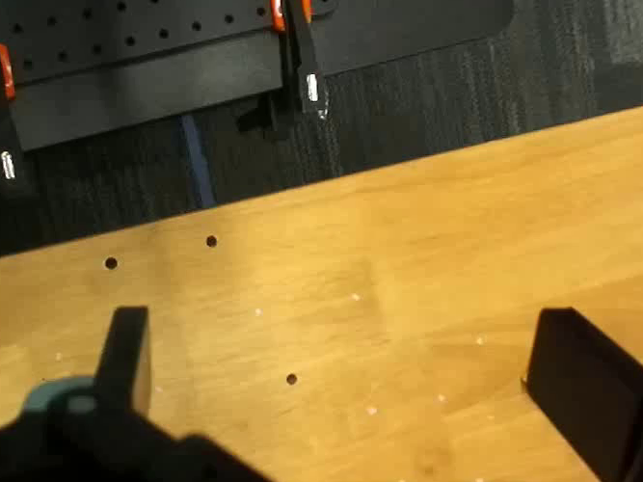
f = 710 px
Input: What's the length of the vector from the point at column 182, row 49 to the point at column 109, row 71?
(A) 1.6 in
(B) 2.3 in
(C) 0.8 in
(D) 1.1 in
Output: (B) 2.3 in
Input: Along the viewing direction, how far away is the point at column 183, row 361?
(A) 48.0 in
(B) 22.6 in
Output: (B) 22.6 in
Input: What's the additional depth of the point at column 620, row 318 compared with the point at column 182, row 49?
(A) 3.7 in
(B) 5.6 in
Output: (B) 5.6 in
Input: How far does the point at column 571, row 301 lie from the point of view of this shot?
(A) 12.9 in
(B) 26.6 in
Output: (B) 26.6 in
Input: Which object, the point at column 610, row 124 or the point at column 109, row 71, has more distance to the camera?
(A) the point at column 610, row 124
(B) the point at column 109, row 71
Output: (A) the point at column 610, row 124
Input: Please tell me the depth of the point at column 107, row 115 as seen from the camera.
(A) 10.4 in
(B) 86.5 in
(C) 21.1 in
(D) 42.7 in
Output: (C) 21.1 in
